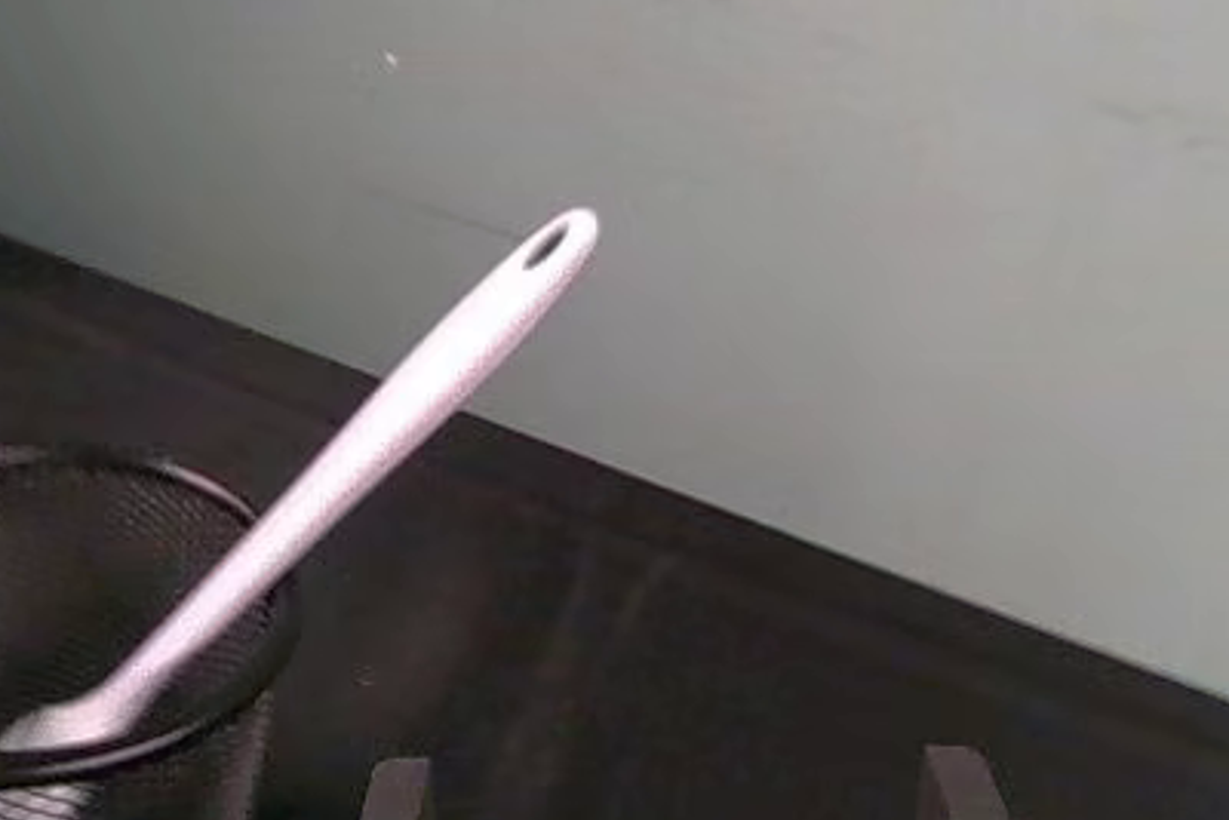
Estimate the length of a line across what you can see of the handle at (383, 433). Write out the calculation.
True span ≈ 12.6 cm
Edge pixels: (120, 714), (591, 213)
Span in pixels = sqrt((591 - 120)^2 + (714 - 213)^2) = 688 px
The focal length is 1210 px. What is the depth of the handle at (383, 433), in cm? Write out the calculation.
Distance from the camera = focal length * true span / span in pixels = 1210 * 12.6 / 688 = 22.2 cm
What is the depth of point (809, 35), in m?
0.698
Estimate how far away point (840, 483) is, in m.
0.805
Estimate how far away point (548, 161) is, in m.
0.775
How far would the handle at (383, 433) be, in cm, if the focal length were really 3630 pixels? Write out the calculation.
Distance from the camera = focal length * true span / span in pixels = 3630 * 12.6 / 688 = 66.5 cm
